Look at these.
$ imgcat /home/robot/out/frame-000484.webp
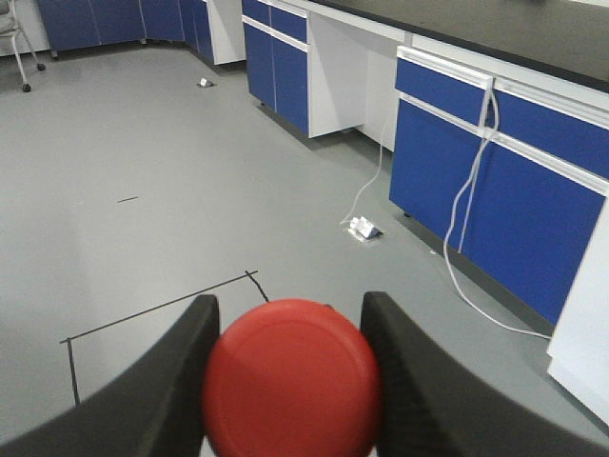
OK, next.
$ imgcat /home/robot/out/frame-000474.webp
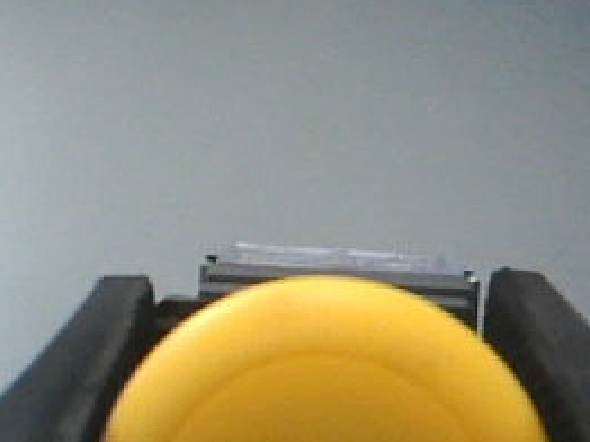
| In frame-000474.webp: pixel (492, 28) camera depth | 2.93 metres |
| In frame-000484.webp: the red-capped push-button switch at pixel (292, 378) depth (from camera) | 0.10 metres |
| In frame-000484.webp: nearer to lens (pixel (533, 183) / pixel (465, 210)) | pixel (533, 183) |
